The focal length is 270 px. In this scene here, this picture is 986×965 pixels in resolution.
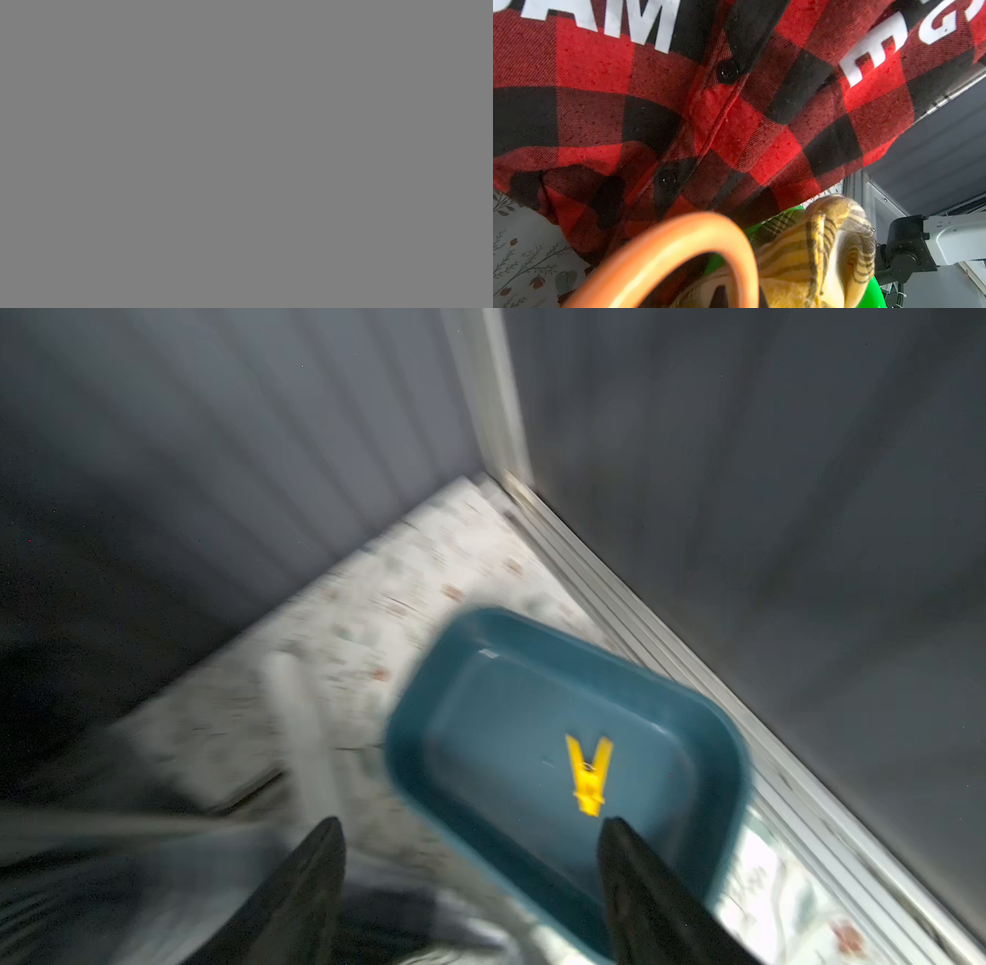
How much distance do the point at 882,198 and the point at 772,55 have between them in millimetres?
763

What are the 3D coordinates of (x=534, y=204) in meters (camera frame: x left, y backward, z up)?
(0.157, -0.204, -0.036)

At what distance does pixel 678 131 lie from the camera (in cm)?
18.0

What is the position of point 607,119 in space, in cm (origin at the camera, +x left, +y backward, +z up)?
(8.8, -17.6, 2.2)

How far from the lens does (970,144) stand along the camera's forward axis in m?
0.654

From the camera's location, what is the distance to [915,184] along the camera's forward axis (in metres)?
0.758

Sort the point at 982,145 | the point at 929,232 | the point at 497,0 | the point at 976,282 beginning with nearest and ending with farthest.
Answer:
the point at 497,0
the point at 929,232
the point at 982,145
the point at 976,282

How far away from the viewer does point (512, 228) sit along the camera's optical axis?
10.76 inches

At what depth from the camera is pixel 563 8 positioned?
0.126 meters

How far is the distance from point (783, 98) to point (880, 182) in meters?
0.760

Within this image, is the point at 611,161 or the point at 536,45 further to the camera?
the point at 611,161

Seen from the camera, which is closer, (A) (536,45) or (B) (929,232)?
(A) (536,45)

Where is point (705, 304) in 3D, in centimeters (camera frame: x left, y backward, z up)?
(1.6, -12.3, -6.4)

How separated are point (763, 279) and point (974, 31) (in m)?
0.172

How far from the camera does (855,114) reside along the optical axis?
182 millimetres

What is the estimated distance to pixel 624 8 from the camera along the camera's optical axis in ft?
0.444

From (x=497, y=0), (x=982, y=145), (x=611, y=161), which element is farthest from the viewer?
(x=982, y=145)

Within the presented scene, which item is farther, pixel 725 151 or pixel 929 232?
pixel 929 232

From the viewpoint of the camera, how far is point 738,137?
158mm

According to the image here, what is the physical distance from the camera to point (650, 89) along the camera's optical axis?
17.0 centimetres

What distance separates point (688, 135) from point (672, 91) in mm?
29

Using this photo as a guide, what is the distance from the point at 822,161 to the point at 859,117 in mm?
40

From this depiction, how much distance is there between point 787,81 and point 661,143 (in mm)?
103
